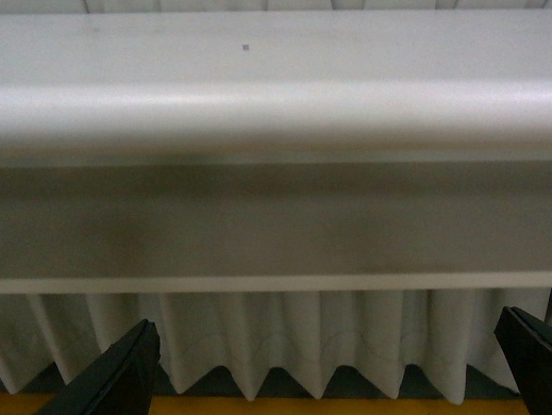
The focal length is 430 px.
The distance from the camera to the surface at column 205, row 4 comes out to 49.4 cm.
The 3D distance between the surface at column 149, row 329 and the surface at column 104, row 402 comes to 2.1 cm.
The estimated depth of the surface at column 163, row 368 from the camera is 86.1 cm.
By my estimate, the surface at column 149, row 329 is 9.2 cm from the camera.
